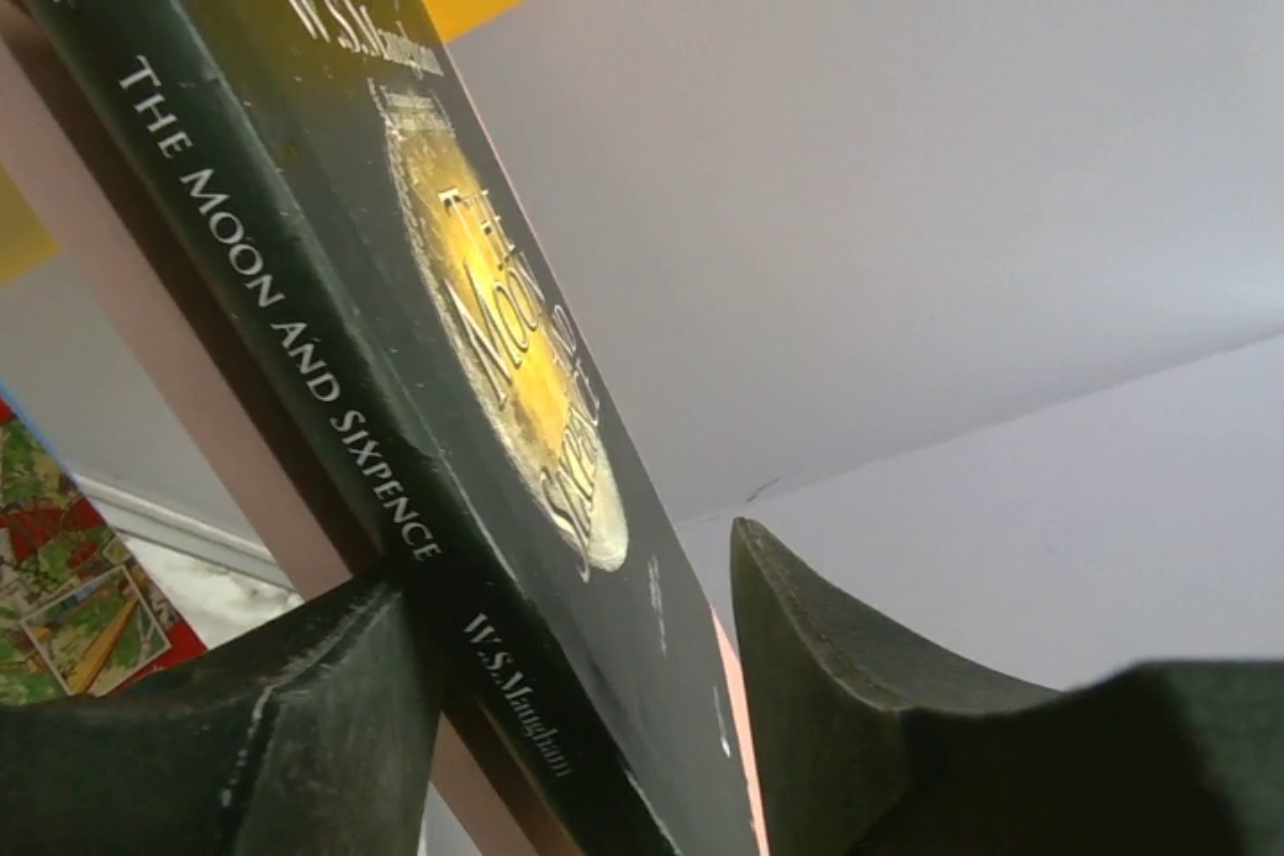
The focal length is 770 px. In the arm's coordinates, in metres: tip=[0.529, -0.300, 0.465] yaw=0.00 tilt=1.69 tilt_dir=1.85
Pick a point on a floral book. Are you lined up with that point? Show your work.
Floral book: at (22, 616)
Going straight down, the gripper lands at: (572, 542)
Offset right in the image ≈ 0.008 m (as if seen from straight overhead; perspective puts the point's pixel left of the landing spot)
Offset up in the image ≈ 0.073 m (as if seen from straight overhead; perspective puts the point's pixel below the landing spot)
Image right, in the arm's axes = (cos(yaw), sin(yaw)) = (cos(0.00), sin(0.00)) = (1.000, 0.000)
Image up, in the arm's axes = (-sin(yaw), cos(yaw)) = (0.000, 1.000)
Move = offset right × image right + offset up × image up = 0.008 × (1.000, 0.000) + 0.073 × (0.000, 1.000) = (0.008, 0.073) m
Goal = tip + move = (0.529, -0.300) + (0.008, 0.073) = (0.537, -0.227) m
Distance to move = √(0.008² + 0.073²) = 0.073 m
Lined up (within 0.02 m)? 0.073 ≥ 0.02, so no
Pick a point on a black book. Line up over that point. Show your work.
Black book: at (286, 107)
Going straight down, the gripper lands at: (572, 542)
Offset right in the image ≈ -0.087 m
Offset up in the image ≈ 0.001 m
Image right, in the arm's axes = (cos(yaw), sin(yaw)) = (cos(0.00), sin(0.00)) = (1.000, 0.000)
Image up, in the arm's axes = (-sin(yaw), cos(yaw)) = (0.000, 1.000)
Move = offset right × image right + offset up × image up = -0.087 × (1.000, 0.000) + 0.001 × (0.000, 1.000) = (-0.087, 0.001) m
Goal = tip + move = (0.529, -0.300) + (-0.087, 0.001) = (0.442, -0.299) m
Distance to move = √((-0.087)² + 0.001²) = 0.087 m
Lined up already (within 0.02 m)? 0.087 ≥ 0.02, so no
